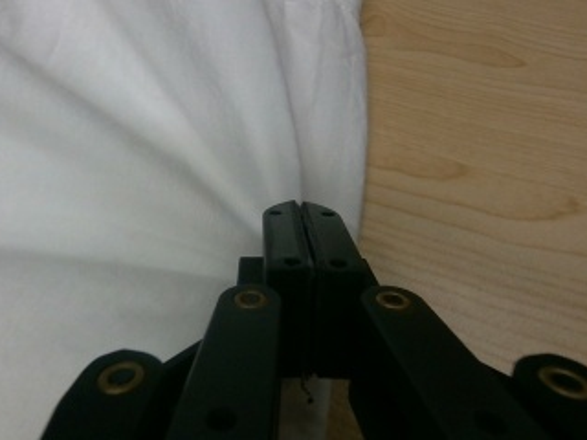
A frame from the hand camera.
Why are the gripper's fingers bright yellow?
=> The gripper's fingers aren't yellow; they are black.
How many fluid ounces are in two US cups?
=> Two US cups equal 16 US fluid ounces.
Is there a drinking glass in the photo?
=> No, there isn't one.
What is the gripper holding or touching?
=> The white cloth
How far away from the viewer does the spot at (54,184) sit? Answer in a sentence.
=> From the lens, the spot at (54,184) is about 11.5 centimetres away.
